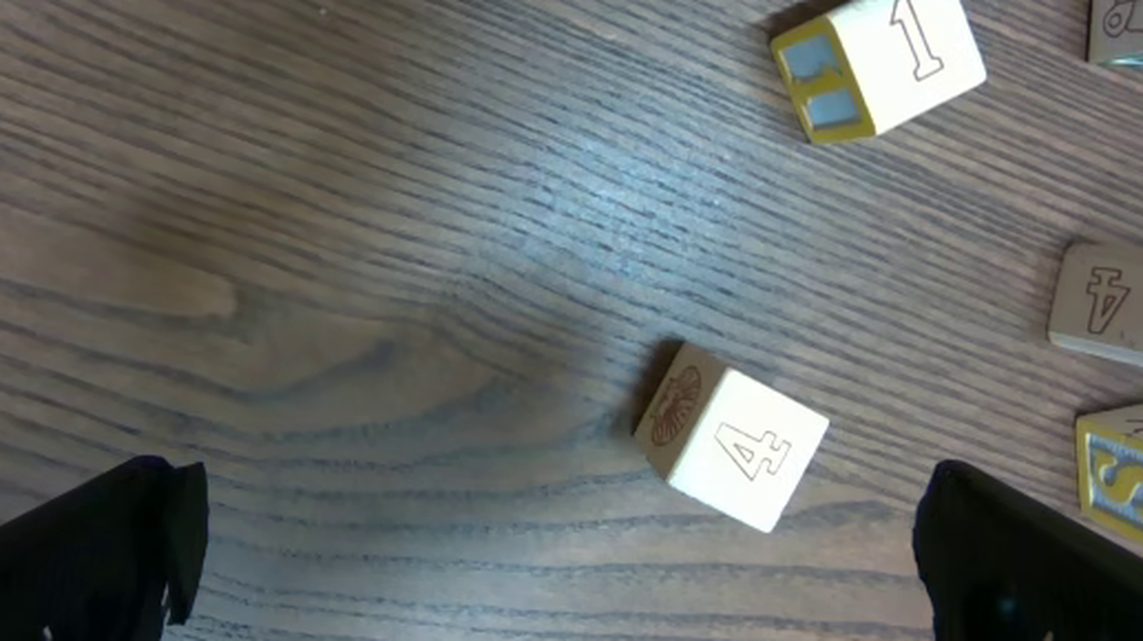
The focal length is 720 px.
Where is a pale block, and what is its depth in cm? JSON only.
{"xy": [730, 436], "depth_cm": 16.3}
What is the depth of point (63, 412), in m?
0.17
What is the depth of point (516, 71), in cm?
18.0
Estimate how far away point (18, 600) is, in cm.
7.1
